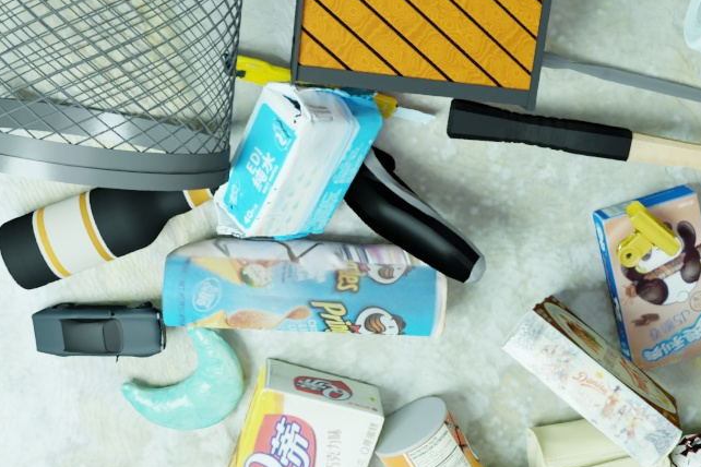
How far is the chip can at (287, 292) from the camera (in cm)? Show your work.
Opposite edges: (163, 280), (447, 290)
Real size across the view ≈ 23.5 cm
Apparent size = √((447 - 163)² + (290 - 280)²) = 284 px
Focal length ≈ 1000 px
Distance from the camera = focal length × real size / apparent size = 1000 × 23.5 / 284 = 82.7 cm
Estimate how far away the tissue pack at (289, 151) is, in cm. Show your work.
Opposite edges: (333, 89), (266, 237)
Real size across the view ≈ 12.5 cm
Apparent size = √((333 - 266)² + (237 - 89)²) = 162 px
Distance from the camera = focal length × real size / apparent size = 1000 × 12.5 / 162 = 77.2 cm
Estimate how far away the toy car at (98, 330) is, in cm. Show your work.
Opposite edges: (33, 330), (164, 330)
Real size across the view ≈ 10.9 cm
Apparent size = 164 - 33 = 131 px
Distance from the camera = focal length × real size / apparent size = 1000 × 10.9 / 131 = 83.2 cm
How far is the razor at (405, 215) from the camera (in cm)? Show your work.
Opposite edges: (363, 162), (475, 282)
Real size across the view ≈ 13.2 cm
Apparent size = √((475 - 363)² + (282 - 162)²) = 164 px
Distance from the camera = focal length × real size / apparent size = 1000 × 13.2 / 164 = 80.5 cm
